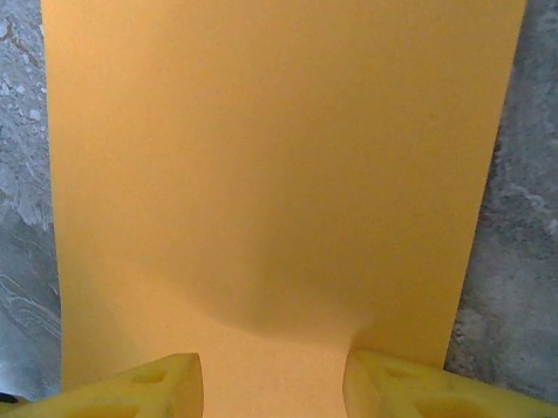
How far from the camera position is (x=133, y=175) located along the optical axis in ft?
0.344

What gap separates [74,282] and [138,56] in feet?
0.230

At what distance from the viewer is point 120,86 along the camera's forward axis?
0.323ft

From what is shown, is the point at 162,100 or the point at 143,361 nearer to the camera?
the point at 162,100

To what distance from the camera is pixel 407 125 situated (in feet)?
0.237

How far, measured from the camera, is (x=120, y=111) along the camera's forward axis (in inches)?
3.98

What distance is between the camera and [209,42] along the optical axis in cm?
8.4

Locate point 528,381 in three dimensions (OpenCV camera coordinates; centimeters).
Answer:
(4.1, 2.9, 7.7)

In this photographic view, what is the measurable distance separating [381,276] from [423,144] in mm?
25

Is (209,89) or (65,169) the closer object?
(209,89)

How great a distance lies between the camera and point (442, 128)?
70 mm

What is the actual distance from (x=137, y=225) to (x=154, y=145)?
0.071 feet

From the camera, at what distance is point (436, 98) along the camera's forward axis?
0.069 m

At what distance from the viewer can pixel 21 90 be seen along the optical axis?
0.118m

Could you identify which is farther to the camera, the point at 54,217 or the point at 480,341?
the point at 54,217

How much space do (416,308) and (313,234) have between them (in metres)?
0.023

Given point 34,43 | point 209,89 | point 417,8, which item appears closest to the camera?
point 417,8

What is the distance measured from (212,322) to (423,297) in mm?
50

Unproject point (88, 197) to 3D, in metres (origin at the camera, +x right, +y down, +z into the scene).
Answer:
(-0.048, -0.003, 0.115)

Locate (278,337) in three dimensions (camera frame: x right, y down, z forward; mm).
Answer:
(0, 28, 99)

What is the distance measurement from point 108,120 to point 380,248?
67 millimetres

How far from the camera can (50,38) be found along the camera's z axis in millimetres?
105

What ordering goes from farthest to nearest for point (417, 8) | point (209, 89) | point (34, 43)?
point (34, 43)
point (209, 89)
point (417, 8)
